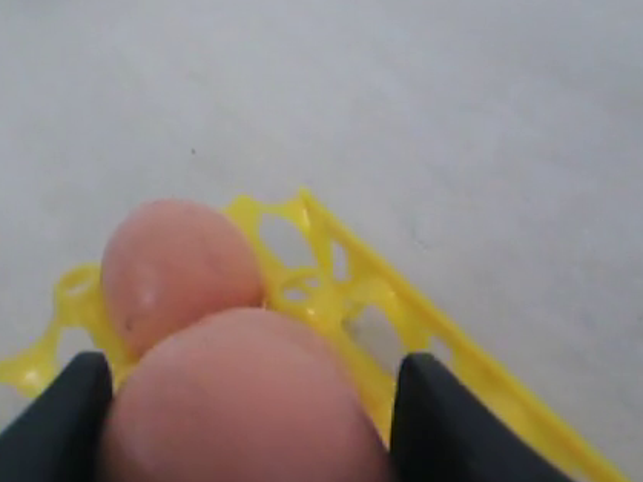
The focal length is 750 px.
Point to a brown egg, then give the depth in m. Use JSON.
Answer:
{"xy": [249, 453], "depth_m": 0.088}

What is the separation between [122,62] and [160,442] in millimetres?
348

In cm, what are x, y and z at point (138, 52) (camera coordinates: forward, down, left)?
(40.7, -10.4, 10.1)

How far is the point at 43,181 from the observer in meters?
0.341

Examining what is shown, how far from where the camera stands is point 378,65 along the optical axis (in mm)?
343

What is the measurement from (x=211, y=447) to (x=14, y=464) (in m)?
0.022

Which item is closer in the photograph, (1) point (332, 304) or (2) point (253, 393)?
(2) point (253, 393)

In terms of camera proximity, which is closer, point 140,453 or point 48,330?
point 140,453

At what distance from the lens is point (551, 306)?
23.2 cm

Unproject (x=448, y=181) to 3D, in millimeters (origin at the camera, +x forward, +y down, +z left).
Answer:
(278, -22, -46)

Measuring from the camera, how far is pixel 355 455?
9.5cm

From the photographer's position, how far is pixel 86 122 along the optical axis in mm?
369

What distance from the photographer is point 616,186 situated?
0.259 metres

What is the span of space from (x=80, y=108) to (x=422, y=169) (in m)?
0.192

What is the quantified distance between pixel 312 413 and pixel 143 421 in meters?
0.021

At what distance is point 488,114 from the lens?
0.300 meters

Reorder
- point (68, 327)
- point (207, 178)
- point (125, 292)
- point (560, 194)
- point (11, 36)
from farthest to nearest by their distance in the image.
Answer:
point (11, 36)
point (207, 178)
point (560, 194)
point (68, 327)
point (125, 292)

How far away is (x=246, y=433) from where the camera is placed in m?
0.090
